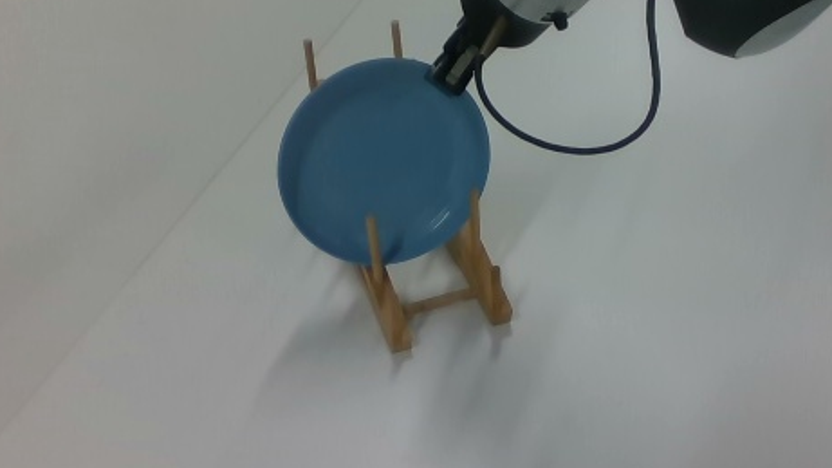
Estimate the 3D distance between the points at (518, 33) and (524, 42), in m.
0.020
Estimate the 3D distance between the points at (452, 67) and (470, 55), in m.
0.017
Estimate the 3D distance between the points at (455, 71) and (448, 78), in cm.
0.8
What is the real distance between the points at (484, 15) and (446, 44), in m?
0.081
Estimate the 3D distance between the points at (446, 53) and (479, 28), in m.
0.075
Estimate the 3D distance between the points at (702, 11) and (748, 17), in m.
0.030
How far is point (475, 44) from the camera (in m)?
0.855
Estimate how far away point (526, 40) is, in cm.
84.5
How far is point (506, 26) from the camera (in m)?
0.824
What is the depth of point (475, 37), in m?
0.849
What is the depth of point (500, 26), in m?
0.826
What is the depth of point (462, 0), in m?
0.845
